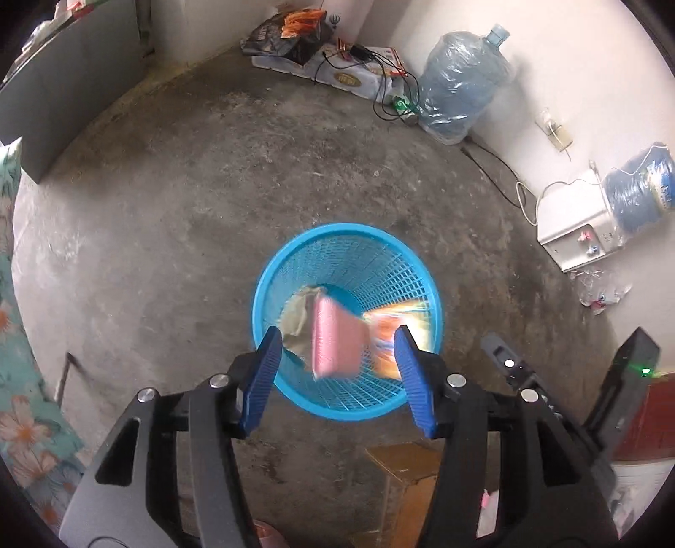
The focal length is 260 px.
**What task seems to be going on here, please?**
Moving items into or out of a basket

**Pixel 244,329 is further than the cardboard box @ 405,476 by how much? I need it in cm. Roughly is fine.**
16 centimetres.

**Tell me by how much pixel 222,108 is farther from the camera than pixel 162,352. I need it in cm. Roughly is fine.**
19 centimetres.

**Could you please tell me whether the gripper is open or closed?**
The gripper is open.

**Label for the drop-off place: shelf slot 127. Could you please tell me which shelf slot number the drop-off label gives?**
Slot 127

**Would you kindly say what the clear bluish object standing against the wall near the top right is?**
A large plastic water bottle

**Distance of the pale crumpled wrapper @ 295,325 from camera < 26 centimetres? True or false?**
False.

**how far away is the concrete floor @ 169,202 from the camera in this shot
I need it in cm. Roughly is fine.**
49 centimetres.

